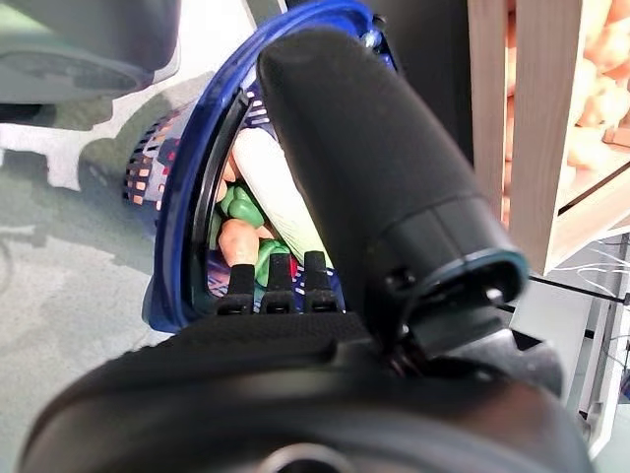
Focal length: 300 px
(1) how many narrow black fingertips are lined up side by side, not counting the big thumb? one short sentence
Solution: There are three narrow fingertips side by side.
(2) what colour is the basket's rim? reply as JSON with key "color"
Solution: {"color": "blue"}
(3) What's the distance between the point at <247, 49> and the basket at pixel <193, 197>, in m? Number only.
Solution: 0.108
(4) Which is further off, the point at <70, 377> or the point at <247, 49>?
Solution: point at <70, 377>
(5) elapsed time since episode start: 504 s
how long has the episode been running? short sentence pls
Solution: The episode has been running for 504 s.
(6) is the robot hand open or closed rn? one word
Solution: Open
